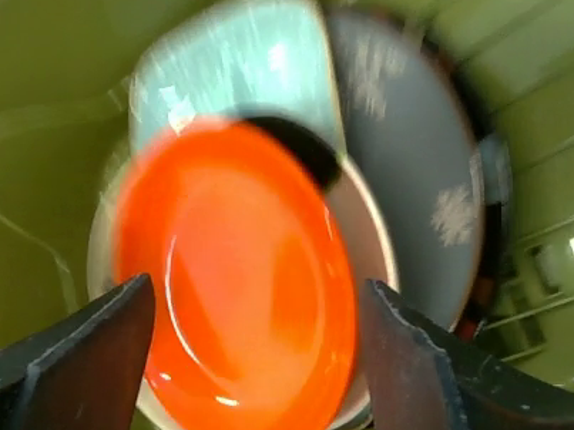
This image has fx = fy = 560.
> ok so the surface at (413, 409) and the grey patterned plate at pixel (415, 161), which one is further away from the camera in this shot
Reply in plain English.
Between the surface at (413, 409) and the grey patterned plate at pixel (415, 161), the more distant from the lens is the grey patterned plate at pixel (415, 161).
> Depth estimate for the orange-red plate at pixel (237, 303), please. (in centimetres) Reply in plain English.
The orange-red plate at pixel (237, 303) sits 26.1 cm from the camera.
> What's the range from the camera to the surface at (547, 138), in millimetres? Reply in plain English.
The depth of the surface at (547, 138) is 255 mm.
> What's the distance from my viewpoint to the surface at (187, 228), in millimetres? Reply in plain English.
The estimated depth of the surface at (187, 228) from the camera is 280 mm.
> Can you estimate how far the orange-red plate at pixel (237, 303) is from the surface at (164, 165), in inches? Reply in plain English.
Straight-line distance, the surface at (164, 165) to the orange-red plate at pixel (237, 303): 3.0 in.
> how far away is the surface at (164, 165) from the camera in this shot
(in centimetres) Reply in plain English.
In camera coordinates, the surface at (164, 165) has a depth of 27.3 cm.
